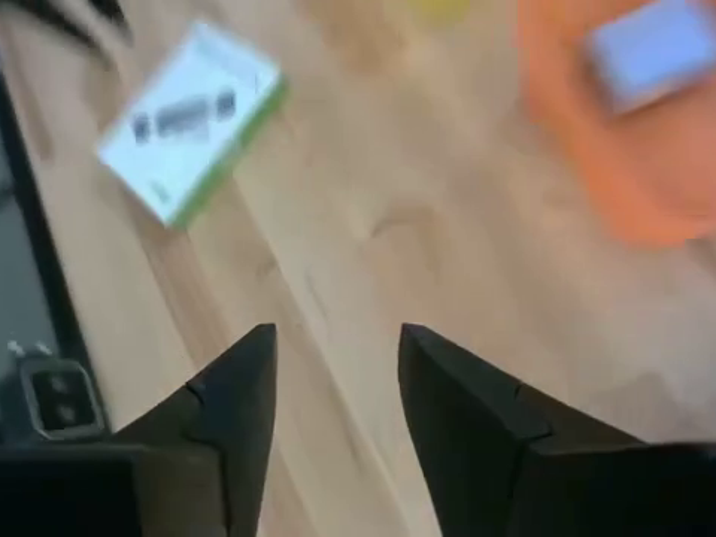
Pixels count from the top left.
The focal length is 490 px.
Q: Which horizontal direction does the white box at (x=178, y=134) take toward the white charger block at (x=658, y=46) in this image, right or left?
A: right
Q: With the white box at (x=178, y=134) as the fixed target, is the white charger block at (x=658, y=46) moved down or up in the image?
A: down
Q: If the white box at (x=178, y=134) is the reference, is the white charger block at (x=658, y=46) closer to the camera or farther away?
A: closer
